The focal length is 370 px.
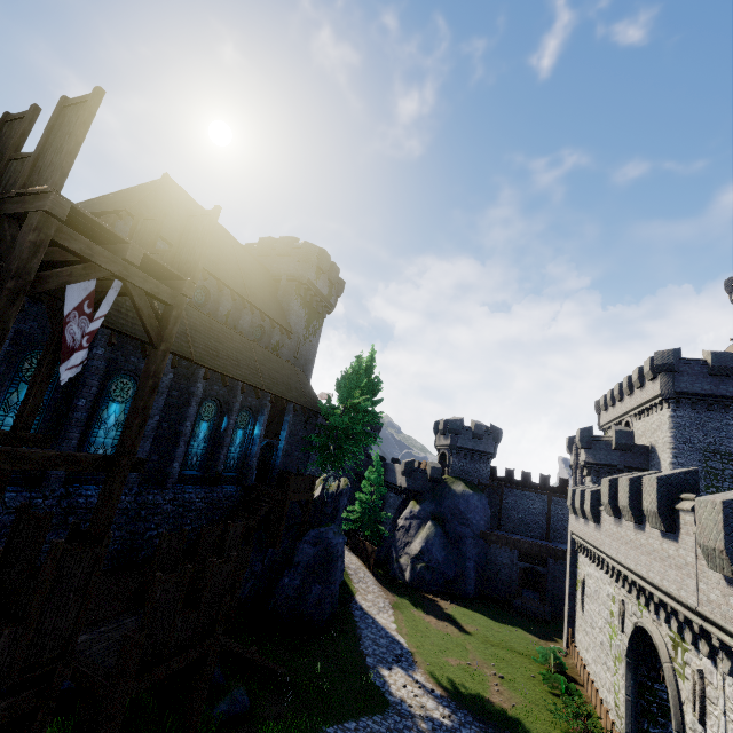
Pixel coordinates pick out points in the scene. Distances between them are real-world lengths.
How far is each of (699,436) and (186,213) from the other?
120 feet

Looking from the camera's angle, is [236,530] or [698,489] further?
[236,530]

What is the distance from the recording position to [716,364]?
28125 mm

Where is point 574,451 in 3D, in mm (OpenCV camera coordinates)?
(22953, 9422, 40469)

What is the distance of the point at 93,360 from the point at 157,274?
726cm

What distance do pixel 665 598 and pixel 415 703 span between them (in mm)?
12624

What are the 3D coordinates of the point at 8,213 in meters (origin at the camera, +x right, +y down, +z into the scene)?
(-6.28, -2.68, 6.43)

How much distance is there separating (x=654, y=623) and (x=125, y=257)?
70.5 ft

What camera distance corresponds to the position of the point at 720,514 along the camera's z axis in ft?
29.9

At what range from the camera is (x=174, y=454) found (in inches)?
682

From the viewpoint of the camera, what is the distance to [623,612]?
17.5 m

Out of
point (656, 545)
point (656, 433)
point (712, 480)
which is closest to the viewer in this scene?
point (656, 545)

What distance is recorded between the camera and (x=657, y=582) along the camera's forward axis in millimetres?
13250

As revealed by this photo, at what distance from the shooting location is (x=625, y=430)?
108 feet

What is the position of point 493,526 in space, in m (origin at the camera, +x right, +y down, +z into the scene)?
(15.08, 19.03, 43.66)

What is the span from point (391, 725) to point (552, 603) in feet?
83.3

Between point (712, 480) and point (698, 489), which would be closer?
point (698, 489)

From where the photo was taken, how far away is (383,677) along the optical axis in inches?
767

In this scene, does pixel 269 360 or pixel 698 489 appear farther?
pixel 269 360

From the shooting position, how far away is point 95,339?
13.8 meters

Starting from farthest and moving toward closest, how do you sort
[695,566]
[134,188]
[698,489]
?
1. [134,188]
2. [698,489]
3. [695,566]

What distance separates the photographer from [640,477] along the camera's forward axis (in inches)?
611

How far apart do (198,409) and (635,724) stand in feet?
78.7
